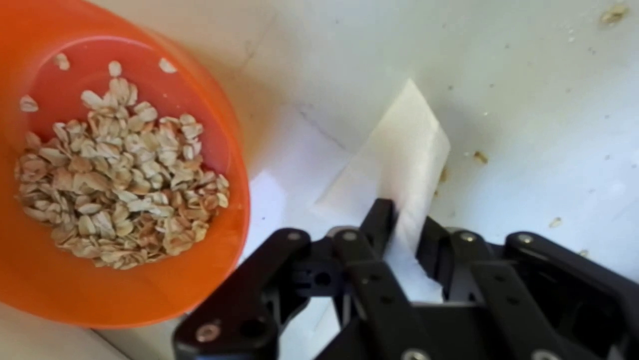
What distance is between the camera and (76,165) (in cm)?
16.3

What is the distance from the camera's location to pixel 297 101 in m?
0.15

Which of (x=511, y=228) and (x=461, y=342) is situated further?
(x=511, y=228)

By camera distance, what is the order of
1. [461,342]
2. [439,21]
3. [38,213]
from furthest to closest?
[38,213]
[439,21]
[461,342]

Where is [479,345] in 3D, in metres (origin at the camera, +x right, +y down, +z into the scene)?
(0.035, 0.037, 0.082)

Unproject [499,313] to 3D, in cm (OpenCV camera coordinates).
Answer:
(4.0, 3.0, 8.2)

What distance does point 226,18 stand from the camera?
0.14m

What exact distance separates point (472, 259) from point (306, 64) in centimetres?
9.4

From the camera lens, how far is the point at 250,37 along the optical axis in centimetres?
14.2

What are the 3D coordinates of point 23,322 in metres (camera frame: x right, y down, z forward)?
(-0.133, 0.063, 0.163)

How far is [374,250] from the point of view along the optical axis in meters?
0.12

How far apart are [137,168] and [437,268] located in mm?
133

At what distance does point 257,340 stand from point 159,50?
0.349 ft

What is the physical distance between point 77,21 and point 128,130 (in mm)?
44

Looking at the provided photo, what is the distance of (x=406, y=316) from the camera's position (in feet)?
0.27

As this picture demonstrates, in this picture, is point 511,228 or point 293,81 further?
point 511,228

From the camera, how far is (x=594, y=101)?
0.515 feet

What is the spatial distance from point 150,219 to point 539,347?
6.34 inches

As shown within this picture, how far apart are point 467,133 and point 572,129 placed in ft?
0.15

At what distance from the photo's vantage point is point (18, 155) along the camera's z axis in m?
0.16

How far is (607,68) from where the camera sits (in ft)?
0.50

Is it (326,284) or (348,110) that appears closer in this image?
(326,284)

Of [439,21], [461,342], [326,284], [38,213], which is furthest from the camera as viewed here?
[38,213]
